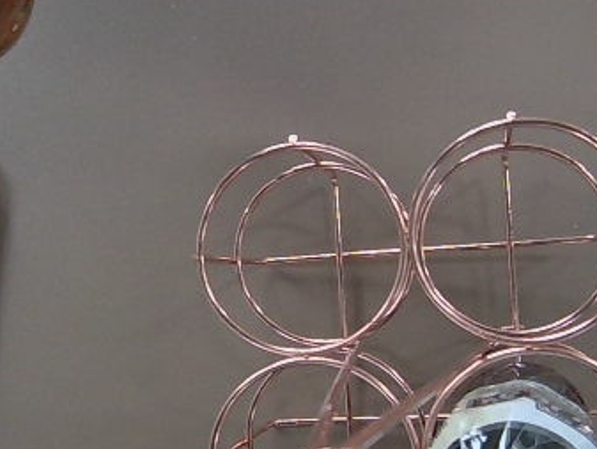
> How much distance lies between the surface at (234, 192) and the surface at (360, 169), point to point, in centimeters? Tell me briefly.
Estimated: 7 cm.
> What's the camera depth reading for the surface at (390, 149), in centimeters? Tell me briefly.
About 45 cm.
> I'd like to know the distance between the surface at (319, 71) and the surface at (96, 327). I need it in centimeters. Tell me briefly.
Looks like 19 cm.
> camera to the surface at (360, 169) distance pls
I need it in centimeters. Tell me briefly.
I'd estimate 45 cm.
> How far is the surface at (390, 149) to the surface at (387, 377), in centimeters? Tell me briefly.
They're about 12 cm apart.
